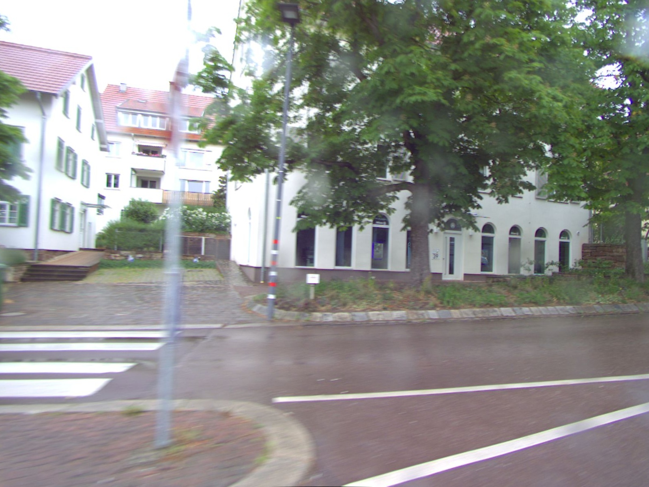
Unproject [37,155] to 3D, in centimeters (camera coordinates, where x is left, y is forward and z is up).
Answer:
(1222, 1707, 360)

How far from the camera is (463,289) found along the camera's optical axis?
997 centimetres

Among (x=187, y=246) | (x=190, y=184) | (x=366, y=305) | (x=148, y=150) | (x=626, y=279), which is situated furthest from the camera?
(x=190, y=184)

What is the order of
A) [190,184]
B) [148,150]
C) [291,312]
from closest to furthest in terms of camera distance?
[291,312] → [148,150] → [190,184]

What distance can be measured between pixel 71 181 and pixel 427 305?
65.6 feet

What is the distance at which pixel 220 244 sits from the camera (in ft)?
73.6

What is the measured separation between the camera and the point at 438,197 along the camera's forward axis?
13.2 meters

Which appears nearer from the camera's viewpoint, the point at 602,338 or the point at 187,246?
the point at 602,338

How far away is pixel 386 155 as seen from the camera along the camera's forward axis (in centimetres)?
1097

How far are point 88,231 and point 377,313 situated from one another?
2142cm

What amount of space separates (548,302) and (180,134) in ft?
32.7

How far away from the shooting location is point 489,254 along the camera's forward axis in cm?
1982

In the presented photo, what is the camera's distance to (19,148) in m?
16.9

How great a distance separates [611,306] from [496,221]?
995cm

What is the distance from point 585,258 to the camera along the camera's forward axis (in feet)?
63.5

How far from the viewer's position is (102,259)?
18502 millimetres

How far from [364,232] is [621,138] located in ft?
30.4

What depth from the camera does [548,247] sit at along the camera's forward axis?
21115mm

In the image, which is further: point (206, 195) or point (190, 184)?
point (190, 184)

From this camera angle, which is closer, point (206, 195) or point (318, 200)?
point (318, 200)

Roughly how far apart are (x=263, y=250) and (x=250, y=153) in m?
6.32

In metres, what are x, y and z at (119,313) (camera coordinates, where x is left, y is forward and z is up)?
(4.39, 8.57, -1.44)

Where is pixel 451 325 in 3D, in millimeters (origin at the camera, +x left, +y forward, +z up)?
(-3041, 9533, -1883)
